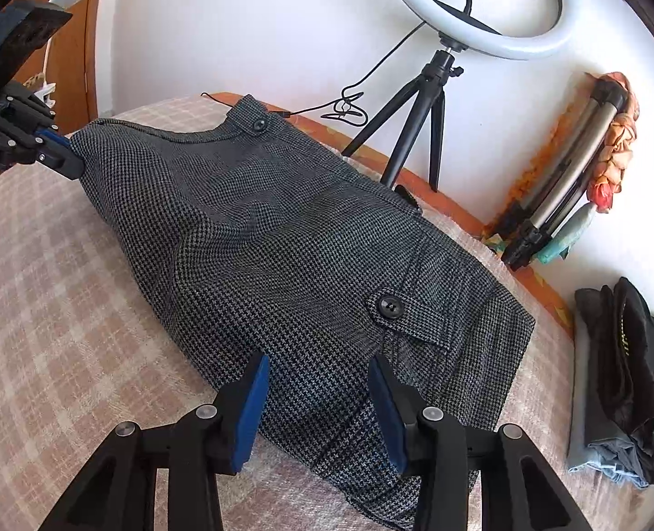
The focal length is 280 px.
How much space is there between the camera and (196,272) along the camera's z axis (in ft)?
0.45

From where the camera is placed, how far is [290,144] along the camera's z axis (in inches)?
11.43

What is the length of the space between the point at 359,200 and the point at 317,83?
33.0 cm

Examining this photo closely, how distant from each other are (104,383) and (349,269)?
18.1 cm

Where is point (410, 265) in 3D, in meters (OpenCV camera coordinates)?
(0.064, -0.001, 0.209)

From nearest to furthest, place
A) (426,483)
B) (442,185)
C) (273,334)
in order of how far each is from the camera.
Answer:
(426,483) < (273,334) < (442,185)

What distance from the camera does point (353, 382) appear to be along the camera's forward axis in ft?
0.41

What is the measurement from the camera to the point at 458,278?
0.21 meters

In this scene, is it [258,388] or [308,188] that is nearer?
[258,388]

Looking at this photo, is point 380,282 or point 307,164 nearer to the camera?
point 380,282

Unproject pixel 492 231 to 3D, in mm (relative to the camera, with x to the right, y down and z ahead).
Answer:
(223, -48, 333)

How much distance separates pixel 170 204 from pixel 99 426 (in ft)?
0.47

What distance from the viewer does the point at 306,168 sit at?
10.79 inches

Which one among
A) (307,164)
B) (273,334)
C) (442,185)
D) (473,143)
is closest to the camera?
(273,334)

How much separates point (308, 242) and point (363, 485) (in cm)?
15.6

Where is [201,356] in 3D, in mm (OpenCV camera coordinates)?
(-64, 46, 129)

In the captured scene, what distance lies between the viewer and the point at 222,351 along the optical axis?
12.6cm

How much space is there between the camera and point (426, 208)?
329 mm

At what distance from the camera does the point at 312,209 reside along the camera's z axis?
0.23 m

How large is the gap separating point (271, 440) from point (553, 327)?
35.6 cm

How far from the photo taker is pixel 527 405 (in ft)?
0.60

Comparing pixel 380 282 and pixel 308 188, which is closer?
pixel 380 282

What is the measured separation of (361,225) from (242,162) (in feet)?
0.43
